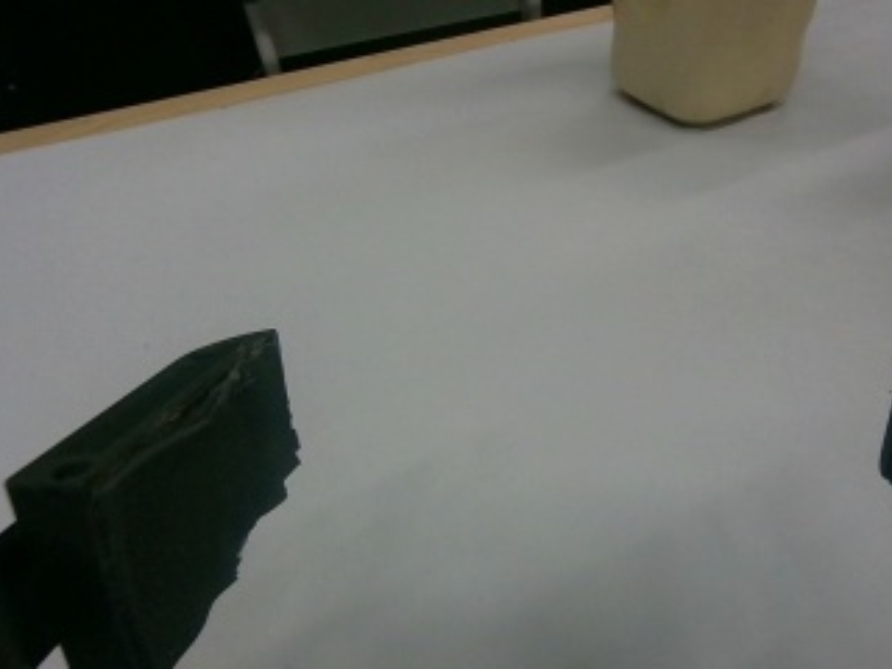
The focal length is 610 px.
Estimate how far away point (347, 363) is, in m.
0.200
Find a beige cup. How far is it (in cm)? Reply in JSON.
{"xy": [703, 51], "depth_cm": 28.7}
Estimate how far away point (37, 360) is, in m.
0.205
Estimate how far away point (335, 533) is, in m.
0.155
